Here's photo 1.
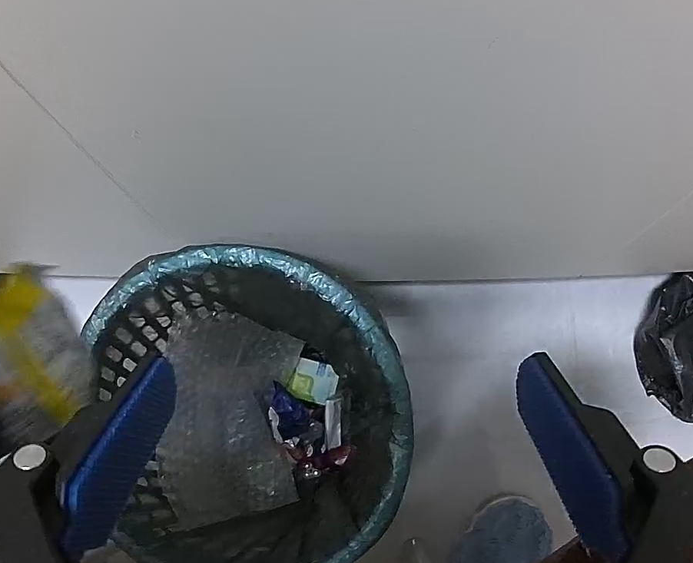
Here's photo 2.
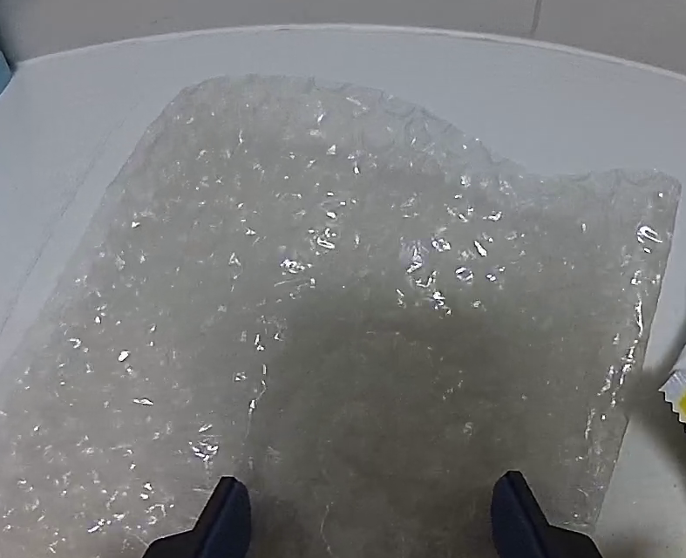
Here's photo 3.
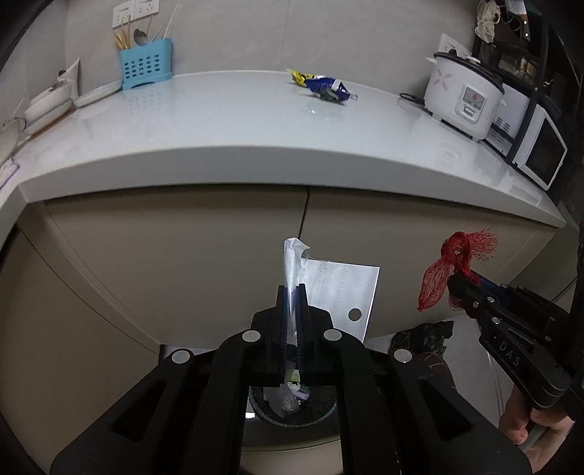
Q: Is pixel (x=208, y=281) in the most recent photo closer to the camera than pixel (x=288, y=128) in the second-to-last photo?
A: No.
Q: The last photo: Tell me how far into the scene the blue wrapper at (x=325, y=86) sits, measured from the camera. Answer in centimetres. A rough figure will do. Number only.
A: 28
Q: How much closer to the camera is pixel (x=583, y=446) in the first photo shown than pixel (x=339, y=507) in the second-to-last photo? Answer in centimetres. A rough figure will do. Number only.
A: 4
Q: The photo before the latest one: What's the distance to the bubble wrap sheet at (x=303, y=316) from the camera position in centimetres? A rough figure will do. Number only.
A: 16
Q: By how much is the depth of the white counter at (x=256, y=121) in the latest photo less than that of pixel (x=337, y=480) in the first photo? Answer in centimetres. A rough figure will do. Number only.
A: 25
